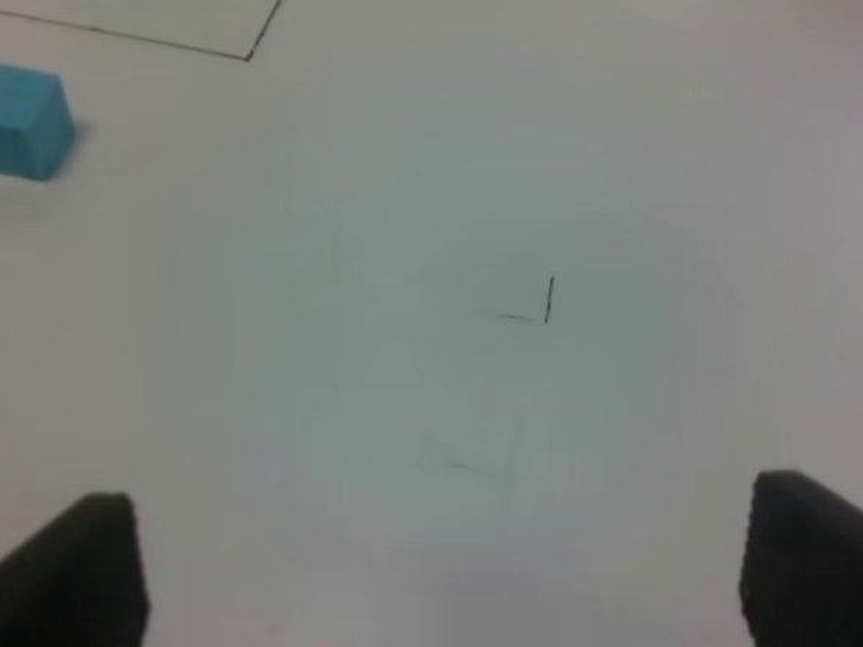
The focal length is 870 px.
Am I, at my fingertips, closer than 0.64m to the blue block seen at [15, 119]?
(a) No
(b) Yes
(b)
